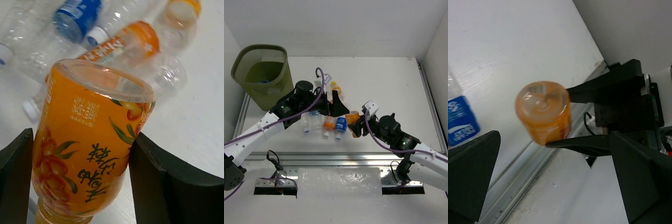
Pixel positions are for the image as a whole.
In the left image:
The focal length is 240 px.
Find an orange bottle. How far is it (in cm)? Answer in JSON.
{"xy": [90, 132], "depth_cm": 11.9}
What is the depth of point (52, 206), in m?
0.138
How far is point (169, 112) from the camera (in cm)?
35.2
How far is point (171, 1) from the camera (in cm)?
39.4
